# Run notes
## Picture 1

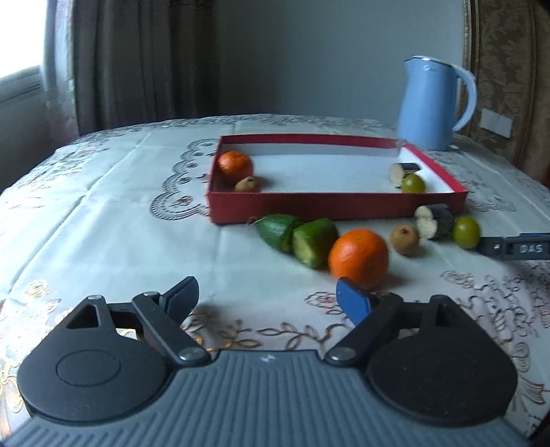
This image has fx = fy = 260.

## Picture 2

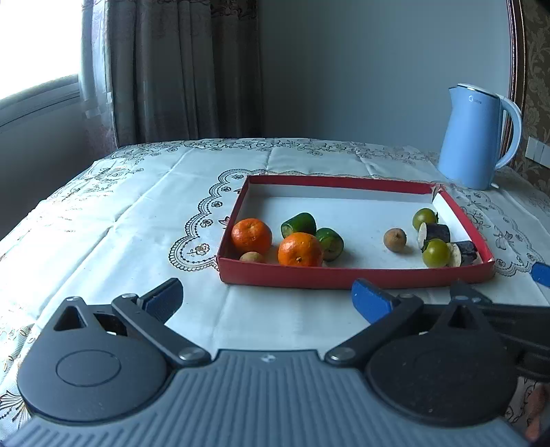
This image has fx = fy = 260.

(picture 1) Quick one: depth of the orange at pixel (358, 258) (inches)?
6.1

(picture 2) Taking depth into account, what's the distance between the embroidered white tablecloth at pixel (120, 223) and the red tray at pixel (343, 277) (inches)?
12.3

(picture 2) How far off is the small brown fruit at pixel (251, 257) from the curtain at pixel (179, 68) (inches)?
34.5

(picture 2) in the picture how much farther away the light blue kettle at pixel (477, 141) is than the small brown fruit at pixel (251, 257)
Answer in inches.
6.3

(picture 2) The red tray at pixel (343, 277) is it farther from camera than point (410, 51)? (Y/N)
N

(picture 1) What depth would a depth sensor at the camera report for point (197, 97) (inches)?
46.8

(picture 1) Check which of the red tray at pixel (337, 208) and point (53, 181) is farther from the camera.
point (53, 181)

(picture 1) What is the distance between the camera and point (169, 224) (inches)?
9.5

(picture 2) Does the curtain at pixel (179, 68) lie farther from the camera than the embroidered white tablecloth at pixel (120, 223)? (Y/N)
Y

